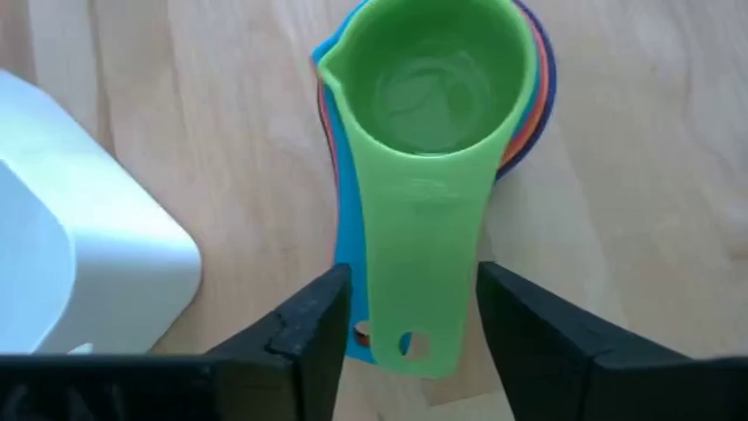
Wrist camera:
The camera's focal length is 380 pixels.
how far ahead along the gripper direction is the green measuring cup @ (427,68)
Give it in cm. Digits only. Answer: 4.4
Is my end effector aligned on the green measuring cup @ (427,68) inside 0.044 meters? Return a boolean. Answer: false
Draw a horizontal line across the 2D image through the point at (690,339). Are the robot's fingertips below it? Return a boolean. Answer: false
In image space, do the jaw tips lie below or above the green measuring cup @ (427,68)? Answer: below
